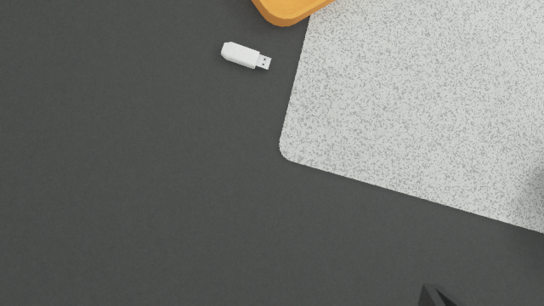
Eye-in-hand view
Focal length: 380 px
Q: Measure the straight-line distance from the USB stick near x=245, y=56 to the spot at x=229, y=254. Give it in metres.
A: 0.174m
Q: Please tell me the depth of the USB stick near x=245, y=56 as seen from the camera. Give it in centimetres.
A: 34.4cm
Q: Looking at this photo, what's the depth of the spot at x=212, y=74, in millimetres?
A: 342mm
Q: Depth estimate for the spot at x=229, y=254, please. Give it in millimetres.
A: 314mm
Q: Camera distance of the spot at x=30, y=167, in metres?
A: 0.298m
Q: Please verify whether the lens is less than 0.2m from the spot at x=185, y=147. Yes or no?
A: no
